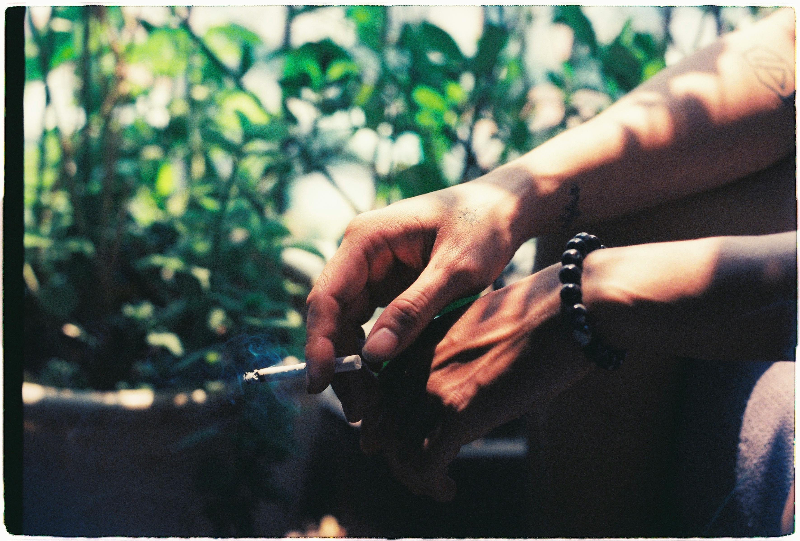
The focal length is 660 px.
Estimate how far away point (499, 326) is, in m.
0.397
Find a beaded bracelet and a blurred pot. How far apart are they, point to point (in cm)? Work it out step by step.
Beaded bracelet: at (576, 304), depth ≈ 36.6 cm
Blurred pot: at (138, 462), depth ≈ 51.7 cm
Difference across the image ≈ 33.0 cm
Depth difference = 51.7 − 36.6 = 15.1 cm
Straight-line distance = √(difference across the image² + depth difference²) = √(33.0² + 15.1²) = 36.3 cm
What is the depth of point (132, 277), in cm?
64.9
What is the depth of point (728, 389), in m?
0.461
